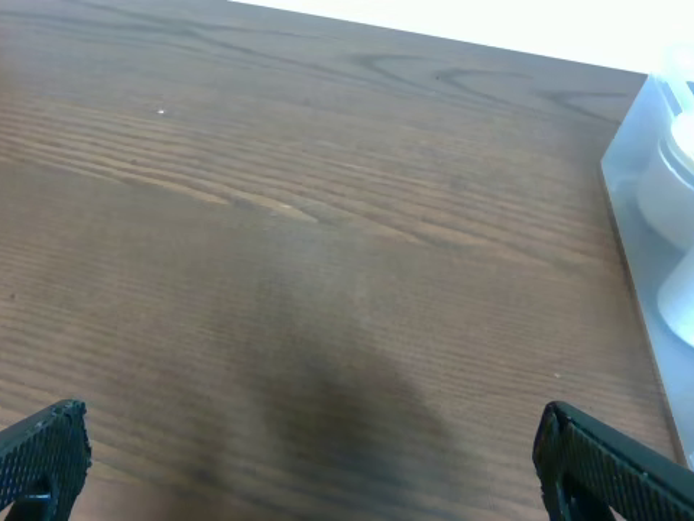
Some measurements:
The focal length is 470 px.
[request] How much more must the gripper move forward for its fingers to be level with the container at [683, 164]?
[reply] 0.195 m
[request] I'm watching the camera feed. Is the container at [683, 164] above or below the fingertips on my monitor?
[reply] above
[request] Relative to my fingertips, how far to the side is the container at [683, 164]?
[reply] right by 0.218 m
